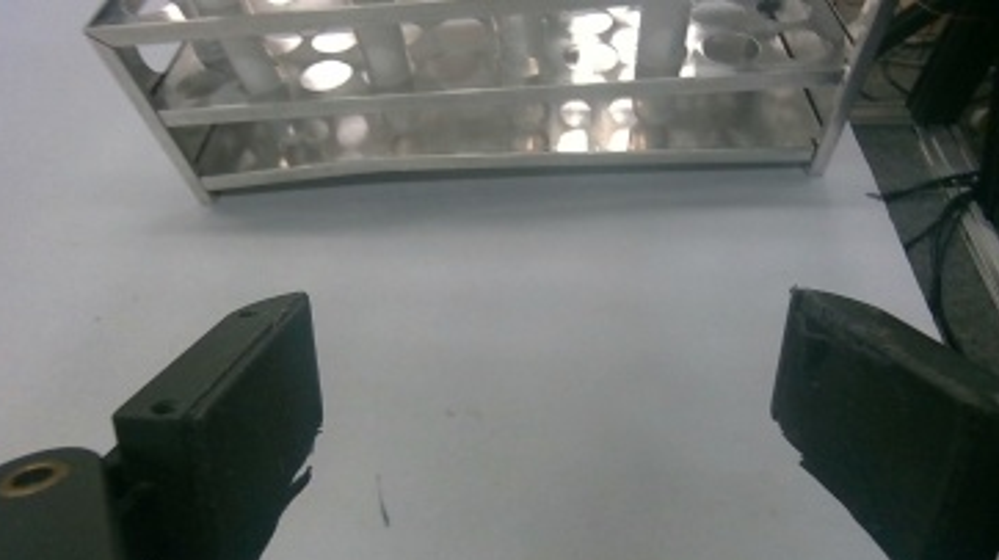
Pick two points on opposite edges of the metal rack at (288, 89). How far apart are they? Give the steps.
Real size ≈ 24.2 cm
Edge pixels: (133, 100), (851, 100)
Apparent size = 851 − 133 = 718 px
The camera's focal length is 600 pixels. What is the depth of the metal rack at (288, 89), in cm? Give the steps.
Depth = focal length × real size ÷ apparent size = 600 × 24.2 ÷ 718 = 20.2 cm
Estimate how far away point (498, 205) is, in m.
0.225
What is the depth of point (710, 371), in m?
0.176
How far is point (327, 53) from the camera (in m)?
0.201
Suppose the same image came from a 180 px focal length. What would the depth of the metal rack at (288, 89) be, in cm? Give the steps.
Depth = focal length × real size ÷ apparent size = 180 × 24.2 ÷ 718 = 6.1 cm
